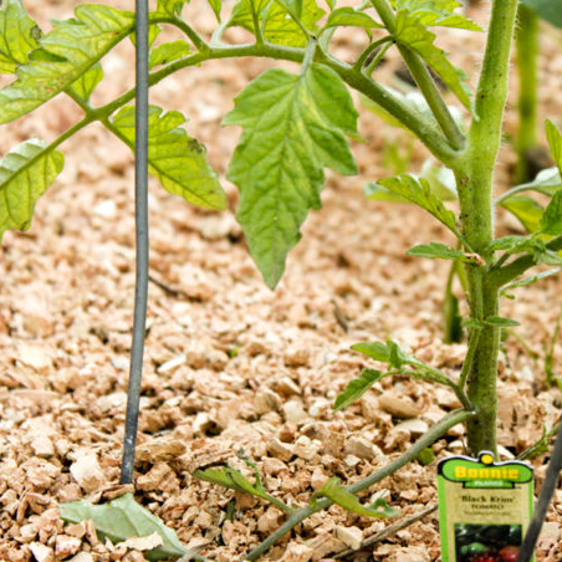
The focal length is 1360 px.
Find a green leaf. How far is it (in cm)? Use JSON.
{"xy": [287, 156], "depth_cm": 61.1}
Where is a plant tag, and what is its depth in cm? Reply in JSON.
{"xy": [484, 522], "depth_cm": 67.3}
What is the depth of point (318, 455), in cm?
77.5
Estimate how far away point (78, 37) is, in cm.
65.2
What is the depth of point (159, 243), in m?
1.064
